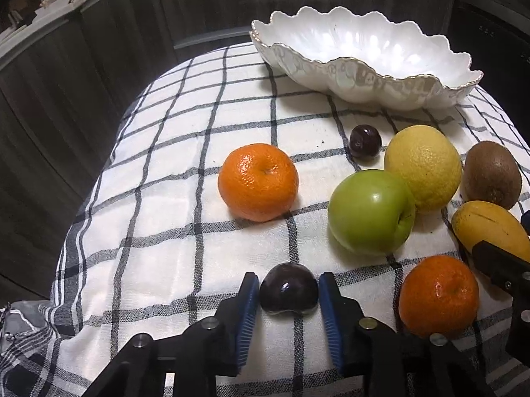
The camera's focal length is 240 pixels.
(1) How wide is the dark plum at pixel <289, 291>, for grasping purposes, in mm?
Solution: Maybe 27 millimeters.
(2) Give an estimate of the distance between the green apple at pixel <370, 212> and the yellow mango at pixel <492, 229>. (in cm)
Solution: Around 9.0 centimeters.
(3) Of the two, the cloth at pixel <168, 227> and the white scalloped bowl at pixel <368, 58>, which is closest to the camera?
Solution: It's the cloth.
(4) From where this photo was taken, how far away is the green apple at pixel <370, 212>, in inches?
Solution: Around 4.1 inches.
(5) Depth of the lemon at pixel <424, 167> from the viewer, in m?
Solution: About 0.116 meters from the camera.
